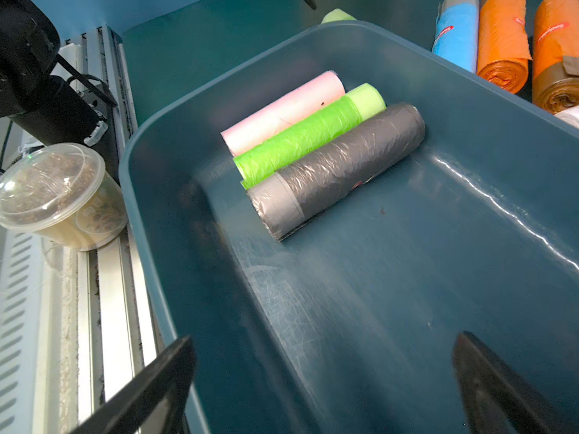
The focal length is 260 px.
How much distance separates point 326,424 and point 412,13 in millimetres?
471

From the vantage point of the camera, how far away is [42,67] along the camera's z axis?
264 millimetres

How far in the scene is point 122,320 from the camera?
22.9 centimetres

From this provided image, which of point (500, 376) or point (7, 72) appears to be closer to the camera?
point (500, 376)

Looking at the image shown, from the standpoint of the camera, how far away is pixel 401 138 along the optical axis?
0.210 m

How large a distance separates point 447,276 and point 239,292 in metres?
0.159

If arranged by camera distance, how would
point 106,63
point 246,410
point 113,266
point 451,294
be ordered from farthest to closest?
point 106,63 > point 113,266 > point 451,294 > point 246,410

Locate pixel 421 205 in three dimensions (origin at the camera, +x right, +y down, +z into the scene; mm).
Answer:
(114, -9, 216)

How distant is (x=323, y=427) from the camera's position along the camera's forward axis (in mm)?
165

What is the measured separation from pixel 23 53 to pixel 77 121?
0.073m

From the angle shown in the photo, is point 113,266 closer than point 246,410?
No

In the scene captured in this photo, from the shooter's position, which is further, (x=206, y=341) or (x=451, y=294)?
(x=451, y=294)

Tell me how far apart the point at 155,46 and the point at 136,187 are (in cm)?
37.9

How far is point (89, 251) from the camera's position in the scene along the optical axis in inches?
10.82

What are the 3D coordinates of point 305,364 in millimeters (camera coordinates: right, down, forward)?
(12, 94, 183)

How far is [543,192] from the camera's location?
0.553 feet

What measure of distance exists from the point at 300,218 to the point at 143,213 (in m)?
0.108

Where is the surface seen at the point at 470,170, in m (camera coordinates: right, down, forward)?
(0.156, -0.038, 0.212)

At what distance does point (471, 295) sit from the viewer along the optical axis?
177 mm

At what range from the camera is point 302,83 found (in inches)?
10.57

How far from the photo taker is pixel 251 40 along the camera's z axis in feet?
1.334

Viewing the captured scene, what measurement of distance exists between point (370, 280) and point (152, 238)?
0.153 metres

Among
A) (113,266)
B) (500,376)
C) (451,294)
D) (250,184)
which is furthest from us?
(113,266)
